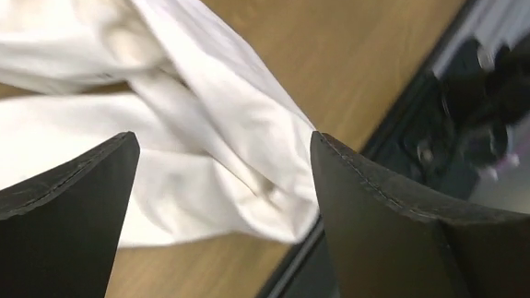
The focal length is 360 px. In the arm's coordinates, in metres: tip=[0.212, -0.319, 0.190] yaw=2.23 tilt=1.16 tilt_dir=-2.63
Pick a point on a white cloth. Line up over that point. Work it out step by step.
White cloth: pixel (60, 5)
Where the gripper would land: (171, 163)
Offset right in the picture: about -0.087 m
Offset up in the picture: about 0.109 m
Picture right, in the arm's axes = (cos(yaw), sin(yaw)) = (cos(2.23), sin(2.23)) = (-0.612, 0.790)
Picture up, in the arm's axes = (-sin(yaw), cos(yaw)) = (-0.790, -0.612)
Move = offset right * picture right + offset up * picture up = -0.087 * (-0.612, 0.790) + 0.109 * (-0.790, -0.612) = (-0.033, -0.135) m
Target = tip + move = (0.212, -0.319) + (-0.033, -0.135) = (0.179, -0.454) m
Distance to move = sqrt((-0.033)^2 + (-0.135)^2) = 0.139 m
Lined up to begin with (within 0.02 m)? 0.139 >= 0.02, so no
